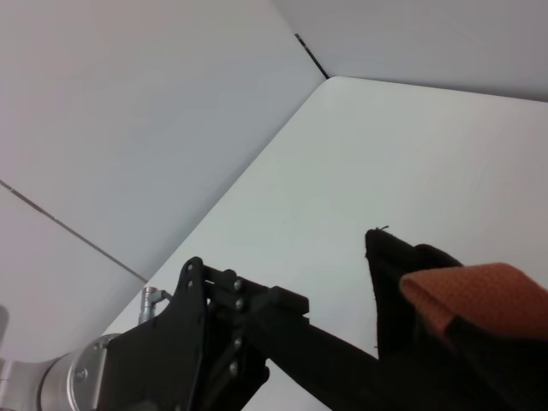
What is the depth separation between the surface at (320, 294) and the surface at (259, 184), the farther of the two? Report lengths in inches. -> 7.8 inches
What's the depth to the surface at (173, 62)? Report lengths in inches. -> 26.6 inches
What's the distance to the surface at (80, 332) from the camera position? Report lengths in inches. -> 28.2 inches
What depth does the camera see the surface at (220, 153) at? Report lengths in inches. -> 29.5 inches
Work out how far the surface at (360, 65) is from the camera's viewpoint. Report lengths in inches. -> 27.7 inches
